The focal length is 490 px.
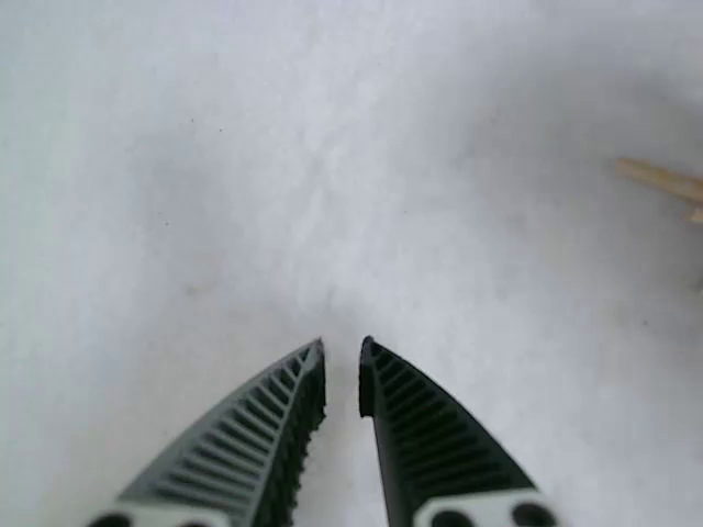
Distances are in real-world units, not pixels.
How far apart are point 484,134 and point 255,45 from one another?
96mm

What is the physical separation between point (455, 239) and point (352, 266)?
0.112 feet

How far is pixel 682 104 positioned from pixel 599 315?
69mm

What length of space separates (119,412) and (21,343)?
0.052 metres

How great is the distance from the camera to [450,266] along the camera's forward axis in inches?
6.09

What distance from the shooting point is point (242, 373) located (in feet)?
0.534

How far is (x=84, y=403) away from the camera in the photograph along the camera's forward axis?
17.4 cm

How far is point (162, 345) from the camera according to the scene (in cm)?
17.2

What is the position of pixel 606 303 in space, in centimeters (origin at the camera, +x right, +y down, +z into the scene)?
(7.3, 1.2, 14.1)

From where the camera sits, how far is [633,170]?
0.148 meters

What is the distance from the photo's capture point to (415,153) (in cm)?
16.6

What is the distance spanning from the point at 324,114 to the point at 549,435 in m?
0.126

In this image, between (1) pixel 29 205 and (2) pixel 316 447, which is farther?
(1) pixel 29 205

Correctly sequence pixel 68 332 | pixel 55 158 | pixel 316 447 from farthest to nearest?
pixel 55 158
pixel 68 332
pixel 316 447

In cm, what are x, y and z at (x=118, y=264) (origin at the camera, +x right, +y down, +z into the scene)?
(-8.6, 0.1, 18.4)

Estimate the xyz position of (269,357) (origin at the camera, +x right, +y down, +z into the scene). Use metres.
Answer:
(-0.026, 0.031, 0.162)

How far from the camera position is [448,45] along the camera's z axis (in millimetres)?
173

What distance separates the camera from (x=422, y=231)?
15.9 centimetres

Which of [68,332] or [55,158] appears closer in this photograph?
[68,332]

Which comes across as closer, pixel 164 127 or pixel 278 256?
pixel 278 256

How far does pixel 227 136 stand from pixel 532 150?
0.108 meters

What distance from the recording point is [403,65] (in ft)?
0.575

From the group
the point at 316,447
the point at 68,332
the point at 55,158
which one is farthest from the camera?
the point at 55,158
